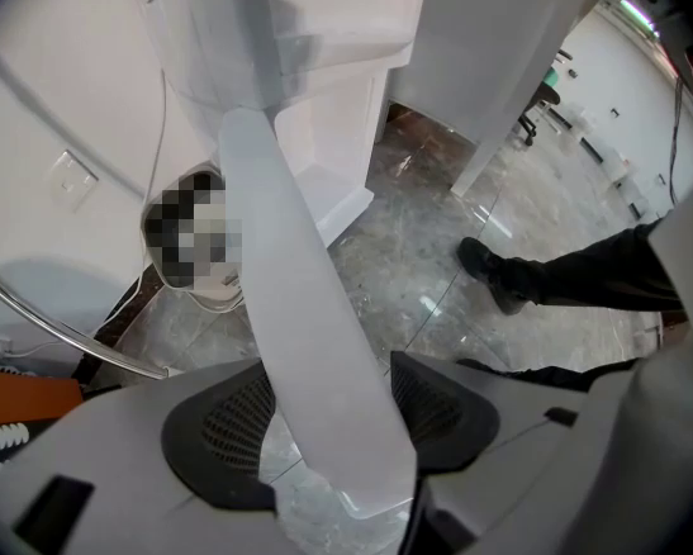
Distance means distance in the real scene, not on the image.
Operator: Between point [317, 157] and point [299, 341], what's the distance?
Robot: Close to 55.1 centimeters.
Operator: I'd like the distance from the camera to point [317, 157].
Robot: That's 48.6 centimeters.
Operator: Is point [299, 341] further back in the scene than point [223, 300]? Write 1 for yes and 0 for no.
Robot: 0
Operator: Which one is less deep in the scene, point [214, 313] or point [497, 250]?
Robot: Closer: point [214, 313]
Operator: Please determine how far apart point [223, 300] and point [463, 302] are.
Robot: Straight line: 60.8 centimeters.
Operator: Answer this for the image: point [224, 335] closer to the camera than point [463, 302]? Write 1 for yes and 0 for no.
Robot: 1
